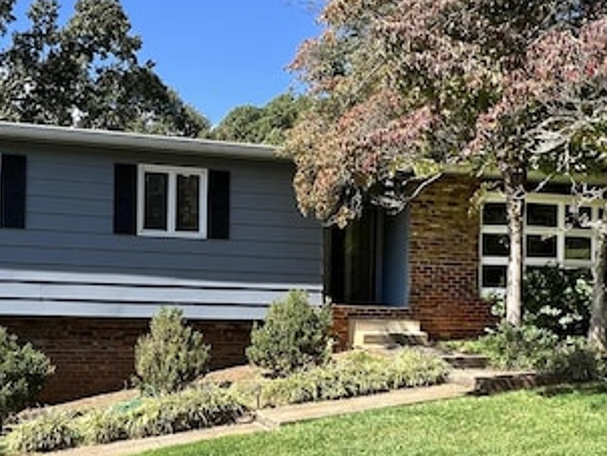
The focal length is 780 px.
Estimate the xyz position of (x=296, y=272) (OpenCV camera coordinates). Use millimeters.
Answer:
(-119, 698, 12119)

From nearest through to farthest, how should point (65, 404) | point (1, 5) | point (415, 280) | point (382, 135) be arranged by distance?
1. point (382, 135)
2. point (65, 404)
3. point (415, 280)
4. point (1, 5)

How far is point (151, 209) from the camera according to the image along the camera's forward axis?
454 inches

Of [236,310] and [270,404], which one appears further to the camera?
[236,310]

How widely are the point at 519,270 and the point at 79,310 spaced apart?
624 cm

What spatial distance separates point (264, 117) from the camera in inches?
1309

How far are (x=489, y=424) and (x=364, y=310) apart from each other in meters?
5.38

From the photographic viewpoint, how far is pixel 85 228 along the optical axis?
36.5ft

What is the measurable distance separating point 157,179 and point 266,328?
10.0ft

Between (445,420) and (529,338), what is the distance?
418cm

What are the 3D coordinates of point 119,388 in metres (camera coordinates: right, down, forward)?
(-2.76, 2.41, 11.39)

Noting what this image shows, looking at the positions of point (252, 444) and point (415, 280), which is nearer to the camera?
point (252, 444)

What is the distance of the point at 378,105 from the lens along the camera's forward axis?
9338mm

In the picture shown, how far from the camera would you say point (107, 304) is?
11.1 metres

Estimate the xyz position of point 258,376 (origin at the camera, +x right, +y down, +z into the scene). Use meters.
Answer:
(-0.60, 1.96, 10.14)

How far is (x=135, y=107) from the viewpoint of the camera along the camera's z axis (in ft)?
85.8

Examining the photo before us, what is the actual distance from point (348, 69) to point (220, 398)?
208 inches

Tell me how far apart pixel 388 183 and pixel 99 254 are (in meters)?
4.52

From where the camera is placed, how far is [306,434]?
21.9ft

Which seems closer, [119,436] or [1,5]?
[119,436]

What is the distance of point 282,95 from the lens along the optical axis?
33032 mm

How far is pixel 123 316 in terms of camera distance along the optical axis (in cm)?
1117

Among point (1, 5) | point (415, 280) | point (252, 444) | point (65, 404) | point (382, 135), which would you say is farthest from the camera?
point (1, 5)
